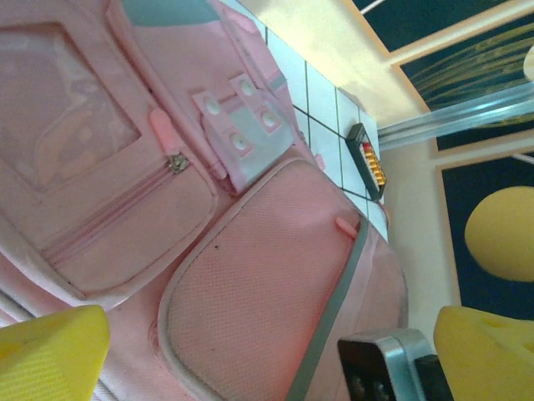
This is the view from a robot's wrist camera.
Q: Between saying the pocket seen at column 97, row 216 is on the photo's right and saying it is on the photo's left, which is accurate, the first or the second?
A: the second
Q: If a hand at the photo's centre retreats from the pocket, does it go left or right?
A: right
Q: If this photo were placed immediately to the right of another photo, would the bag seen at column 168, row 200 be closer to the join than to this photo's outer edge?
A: yes
